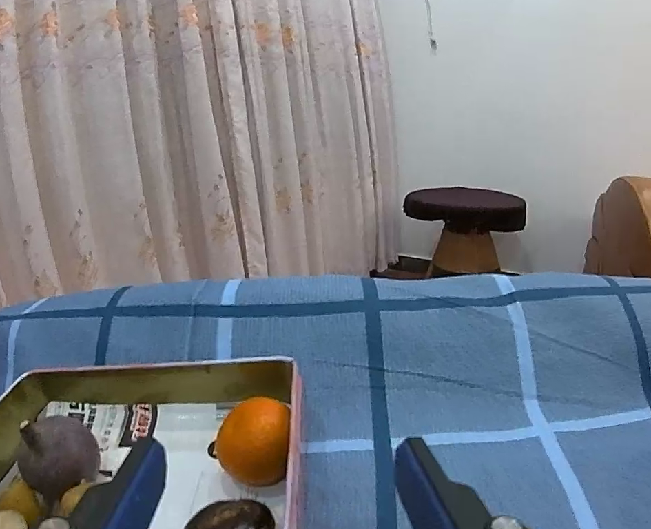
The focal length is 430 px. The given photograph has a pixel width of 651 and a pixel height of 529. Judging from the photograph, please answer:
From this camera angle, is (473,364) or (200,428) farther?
(473,364)

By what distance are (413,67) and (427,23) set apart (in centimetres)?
29.4

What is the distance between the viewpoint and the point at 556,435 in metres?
0.22

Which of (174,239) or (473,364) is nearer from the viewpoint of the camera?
(473,364)

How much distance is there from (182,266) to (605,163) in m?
2.18

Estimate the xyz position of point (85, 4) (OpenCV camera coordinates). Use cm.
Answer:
(-63.8, -78.8, 89.8)

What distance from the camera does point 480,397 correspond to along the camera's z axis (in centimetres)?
25.5

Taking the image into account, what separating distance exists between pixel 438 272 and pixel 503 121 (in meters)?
0.97

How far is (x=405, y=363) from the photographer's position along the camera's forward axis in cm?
27.2

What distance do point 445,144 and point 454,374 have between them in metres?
2.31

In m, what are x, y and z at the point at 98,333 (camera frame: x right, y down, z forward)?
(-0.181, 0.051, 0.301)

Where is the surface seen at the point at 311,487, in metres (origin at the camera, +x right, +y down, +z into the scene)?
(-0.005, 0.117, 0.201)

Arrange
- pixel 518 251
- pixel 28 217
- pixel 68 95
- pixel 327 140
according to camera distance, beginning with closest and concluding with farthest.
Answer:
pixel 28 217
pixel 68 95
pixel 327 140
pixel 518 251

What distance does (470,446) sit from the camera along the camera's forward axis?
0.22 m

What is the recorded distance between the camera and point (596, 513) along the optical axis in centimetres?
15.6

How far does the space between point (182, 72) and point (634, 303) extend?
4.289 ft

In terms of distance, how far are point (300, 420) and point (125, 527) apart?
0.429ft

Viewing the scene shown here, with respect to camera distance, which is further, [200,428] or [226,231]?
[226,231]

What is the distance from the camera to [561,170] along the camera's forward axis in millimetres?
2066

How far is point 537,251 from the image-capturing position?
227.0cm

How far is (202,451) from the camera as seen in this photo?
0.747ft

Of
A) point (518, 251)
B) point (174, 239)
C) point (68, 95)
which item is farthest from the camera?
point (518, 251)

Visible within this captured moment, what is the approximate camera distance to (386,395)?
263 millimetres
